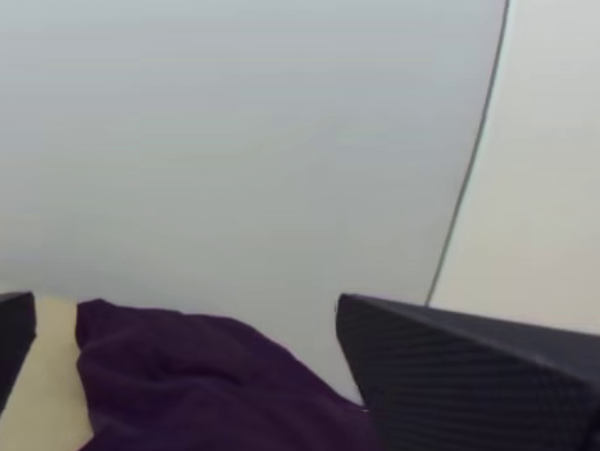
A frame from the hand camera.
[INFO] depth to the shirt seen at [226, 444]: 316 mm
[INFO] depth to the surface at [57, 66]: 515 mm
[INFO] depth to the surface at [364, 69]: 667 mm
[INFO] depth to the surface at [103, 398]: 351 mm
